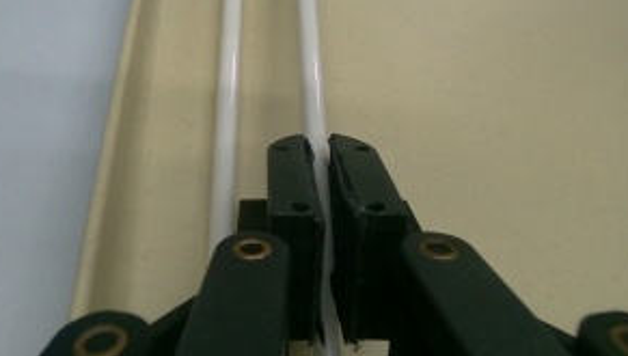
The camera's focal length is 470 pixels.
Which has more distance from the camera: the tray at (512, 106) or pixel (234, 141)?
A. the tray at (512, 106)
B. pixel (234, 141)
A. the tray at (512, 106)
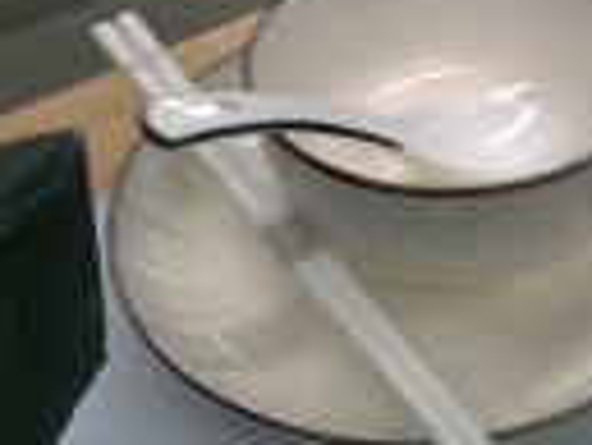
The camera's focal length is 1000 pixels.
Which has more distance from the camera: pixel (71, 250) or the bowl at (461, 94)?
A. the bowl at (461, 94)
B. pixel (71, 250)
A. the bowl at (461, 94)
